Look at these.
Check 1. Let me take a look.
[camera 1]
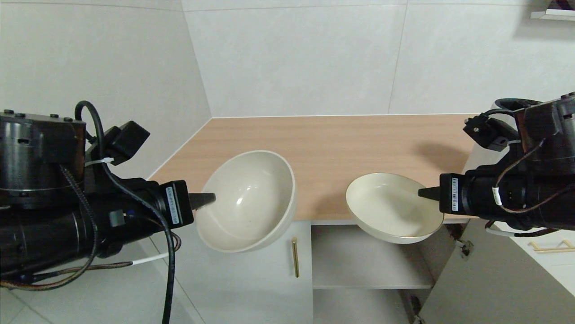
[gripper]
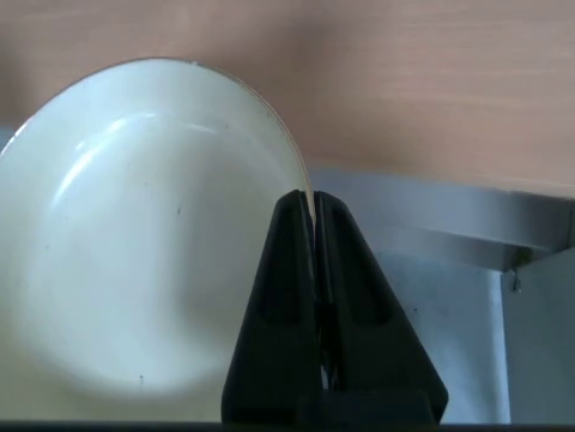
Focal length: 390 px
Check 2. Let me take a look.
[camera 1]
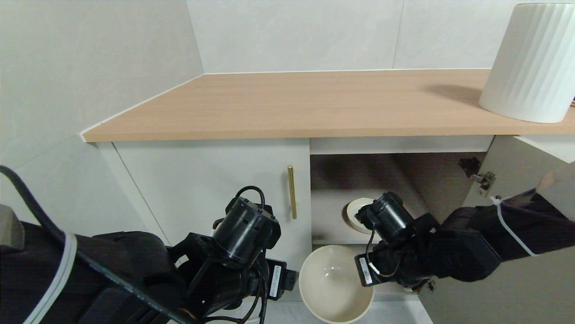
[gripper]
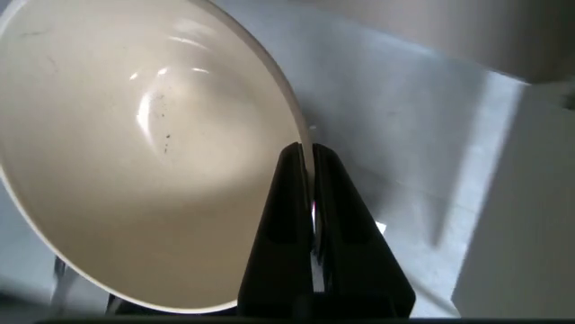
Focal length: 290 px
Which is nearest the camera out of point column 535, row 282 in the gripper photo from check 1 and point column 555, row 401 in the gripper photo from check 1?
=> Point column 555, row 401 in the gripper photo from check 1
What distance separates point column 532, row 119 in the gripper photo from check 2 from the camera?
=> 41.5 cm
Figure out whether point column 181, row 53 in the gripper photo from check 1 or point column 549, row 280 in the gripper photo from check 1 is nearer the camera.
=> Point column 181, row 53 in the gripper photo from check 1
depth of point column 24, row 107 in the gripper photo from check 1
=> 33.7 cm
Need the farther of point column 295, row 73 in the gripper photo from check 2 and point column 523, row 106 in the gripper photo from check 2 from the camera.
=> Point column 295, row 73 in the gripper photo from check 2
